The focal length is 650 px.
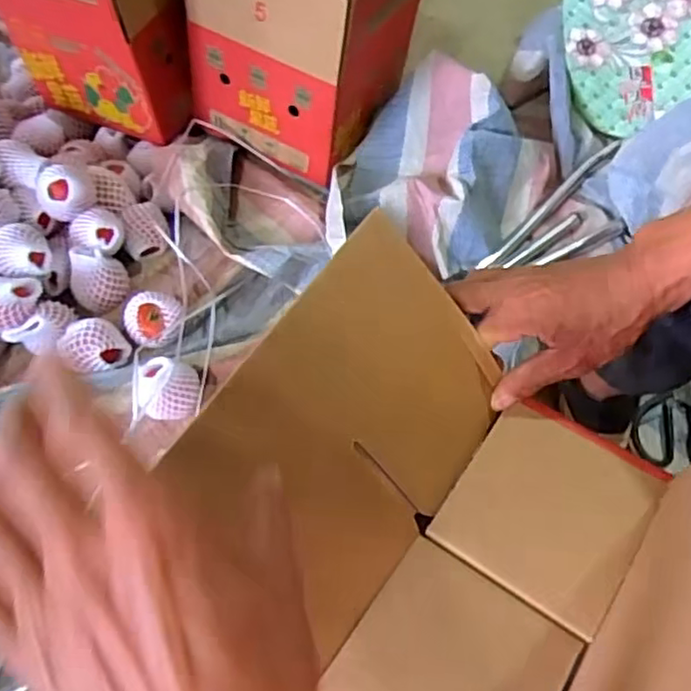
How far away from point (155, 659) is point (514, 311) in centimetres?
30.9

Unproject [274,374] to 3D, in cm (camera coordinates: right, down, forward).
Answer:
(-4.0, 1.6, 36.3)

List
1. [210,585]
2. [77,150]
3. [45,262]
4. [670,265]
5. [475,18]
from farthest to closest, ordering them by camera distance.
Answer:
[475,18], [77,150], [45,262], [670,265], [210,585]

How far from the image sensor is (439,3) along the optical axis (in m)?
1.406

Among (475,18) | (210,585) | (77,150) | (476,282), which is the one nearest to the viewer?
(210,585)

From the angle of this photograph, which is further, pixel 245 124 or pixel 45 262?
pixel 245 124

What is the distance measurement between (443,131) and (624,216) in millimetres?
296

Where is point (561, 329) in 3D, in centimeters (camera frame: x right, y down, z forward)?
(14.0, -1.0, 42.3)

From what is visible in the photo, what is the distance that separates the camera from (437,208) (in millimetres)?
898

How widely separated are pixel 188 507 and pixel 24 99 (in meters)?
1.126

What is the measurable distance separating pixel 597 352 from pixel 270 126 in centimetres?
71.3

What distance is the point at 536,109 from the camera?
111.3 centimetres

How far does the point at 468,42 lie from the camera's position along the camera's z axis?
135.8 centimetres

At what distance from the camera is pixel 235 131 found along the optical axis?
3.407 feet

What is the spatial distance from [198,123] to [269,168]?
0.129 meters

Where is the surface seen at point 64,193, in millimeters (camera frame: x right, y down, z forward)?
(-368, -199, 855)

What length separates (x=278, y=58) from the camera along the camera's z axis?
90.1 cm

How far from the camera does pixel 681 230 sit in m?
0.400

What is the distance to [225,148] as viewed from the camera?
1.010 metres

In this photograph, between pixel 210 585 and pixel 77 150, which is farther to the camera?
pixel 77 150

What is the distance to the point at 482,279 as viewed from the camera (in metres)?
0.460

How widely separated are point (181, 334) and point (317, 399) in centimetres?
53.6
